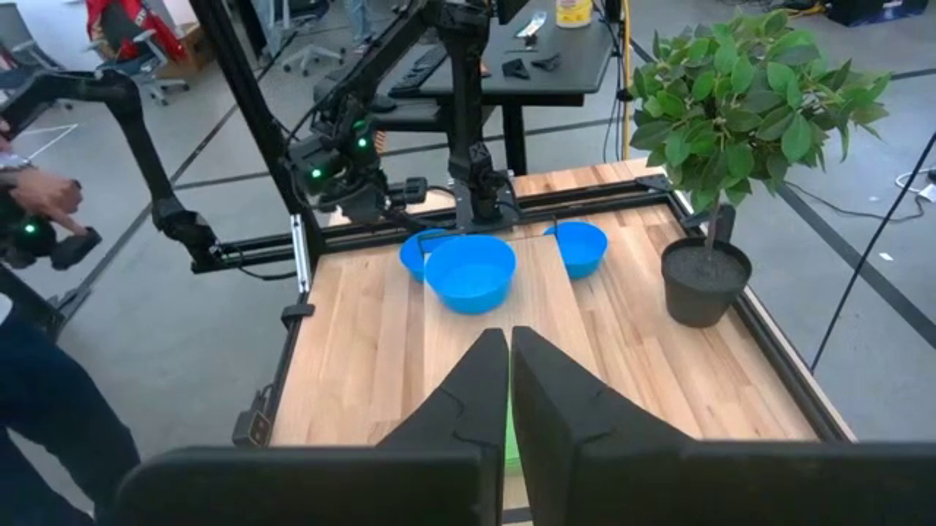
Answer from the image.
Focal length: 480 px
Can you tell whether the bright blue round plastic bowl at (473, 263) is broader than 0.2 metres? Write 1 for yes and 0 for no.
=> 0
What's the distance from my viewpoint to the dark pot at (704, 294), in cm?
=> 65.5 centimetres.
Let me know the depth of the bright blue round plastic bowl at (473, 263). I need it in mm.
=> 645 millimetres.
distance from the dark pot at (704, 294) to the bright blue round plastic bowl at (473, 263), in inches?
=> 12.7 inches.
